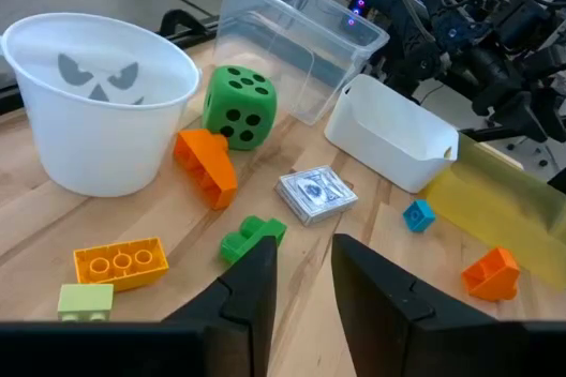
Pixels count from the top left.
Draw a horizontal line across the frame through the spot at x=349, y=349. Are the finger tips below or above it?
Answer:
Above.
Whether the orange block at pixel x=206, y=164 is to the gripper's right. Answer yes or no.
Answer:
No.
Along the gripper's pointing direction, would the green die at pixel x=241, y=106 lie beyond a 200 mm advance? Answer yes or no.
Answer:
Yes.
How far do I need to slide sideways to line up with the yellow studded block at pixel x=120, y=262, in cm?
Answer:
Left: 13.3 cm.
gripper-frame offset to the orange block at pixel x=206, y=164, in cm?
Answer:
Left: 8.4 cm / down: 4.8 cm / forward: 25.8 cm.
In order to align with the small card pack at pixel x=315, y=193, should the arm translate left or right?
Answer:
Right.
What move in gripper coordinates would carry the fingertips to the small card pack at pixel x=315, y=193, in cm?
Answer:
Right: 3.8 cm / down: 9.6 cm / forward: 29.9 cm.
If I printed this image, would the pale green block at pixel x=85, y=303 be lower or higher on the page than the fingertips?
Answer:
Lower.
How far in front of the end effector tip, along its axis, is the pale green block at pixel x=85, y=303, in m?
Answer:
0.092 m.
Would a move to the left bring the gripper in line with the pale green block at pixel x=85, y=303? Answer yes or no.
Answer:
Yes.
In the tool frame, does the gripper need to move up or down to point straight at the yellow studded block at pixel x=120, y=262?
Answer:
Down.
